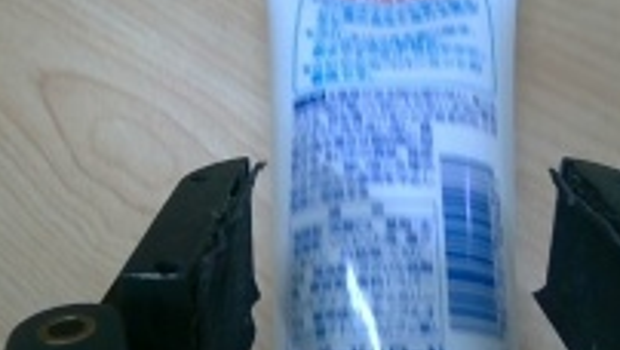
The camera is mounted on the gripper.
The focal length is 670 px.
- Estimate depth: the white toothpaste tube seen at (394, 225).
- That's 11.3 centimeters.
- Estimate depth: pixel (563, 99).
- That's 14.8 centimeters.
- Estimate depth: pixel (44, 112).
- That's 16.2 centimeters.
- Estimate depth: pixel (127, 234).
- That's 14.8 centimeters.
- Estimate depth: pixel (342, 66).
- That's 13.1 centimeters.
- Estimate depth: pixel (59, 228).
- That's 15.1 centimeters.
